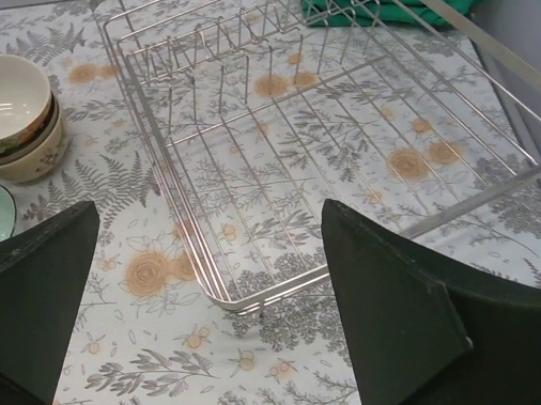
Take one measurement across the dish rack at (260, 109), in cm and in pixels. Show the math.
True size ≈ 34.3 cm
Edge pixels: (152, 161), (483, 33)
Apparent size = √((483 − 152)² + (161 − 33)²) = 355 px
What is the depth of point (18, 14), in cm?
69.6
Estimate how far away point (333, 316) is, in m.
0.349
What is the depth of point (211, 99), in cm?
51.4
